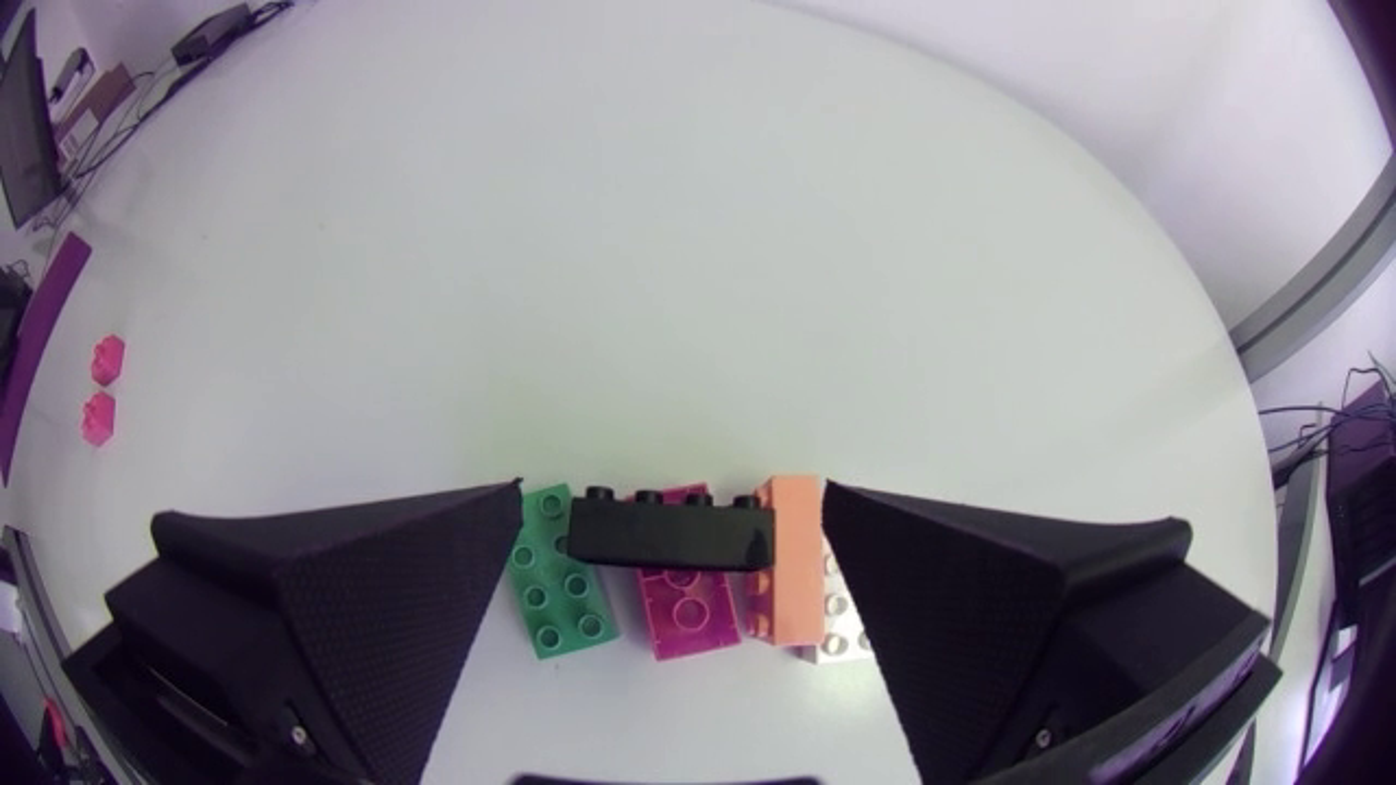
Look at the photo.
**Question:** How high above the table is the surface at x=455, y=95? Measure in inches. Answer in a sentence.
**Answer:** Measured up from the table, the surface at x=455, y=95 is at 0.0 inches.

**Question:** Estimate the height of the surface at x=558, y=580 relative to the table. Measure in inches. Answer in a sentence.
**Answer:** The surface at x=558, y=580 is 0.8 inches above the table.

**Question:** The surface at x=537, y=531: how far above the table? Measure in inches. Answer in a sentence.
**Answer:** Relative to the table, the height of the surface at x=537, y=531 is 0.8 inches.

